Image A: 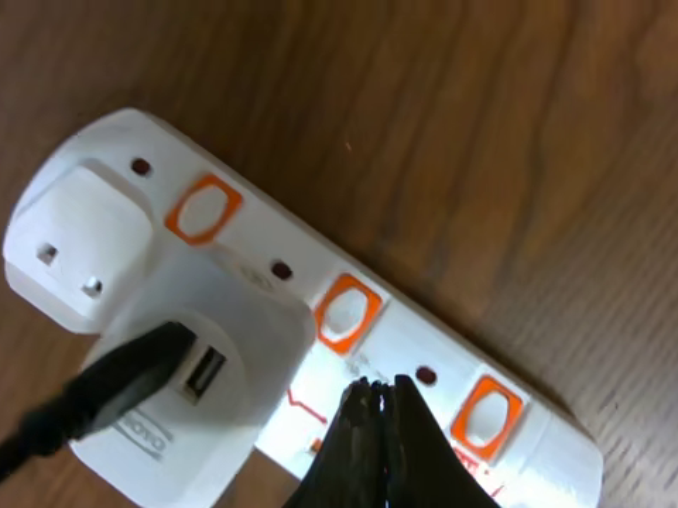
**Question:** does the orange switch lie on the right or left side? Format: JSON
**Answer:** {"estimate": "right"}

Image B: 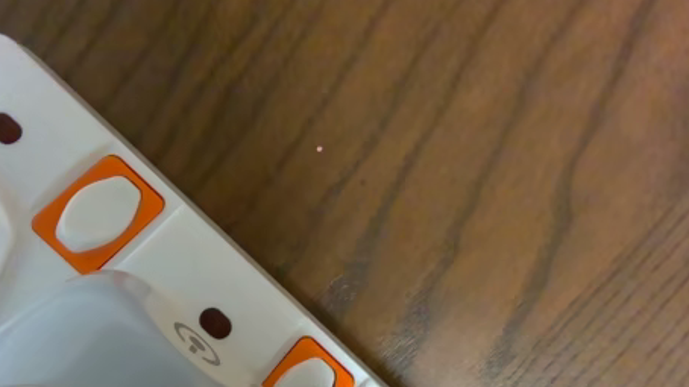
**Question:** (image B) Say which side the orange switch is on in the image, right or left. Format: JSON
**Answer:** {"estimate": "left"}

